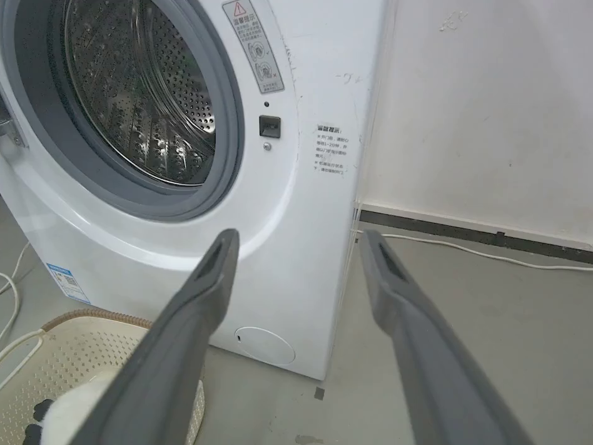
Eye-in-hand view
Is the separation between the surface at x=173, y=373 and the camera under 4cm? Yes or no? No.
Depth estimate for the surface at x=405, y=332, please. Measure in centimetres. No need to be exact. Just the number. 8
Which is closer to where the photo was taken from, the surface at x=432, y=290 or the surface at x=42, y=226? surface at x=42, y=226
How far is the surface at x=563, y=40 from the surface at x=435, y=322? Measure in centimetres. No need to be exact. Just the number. 82
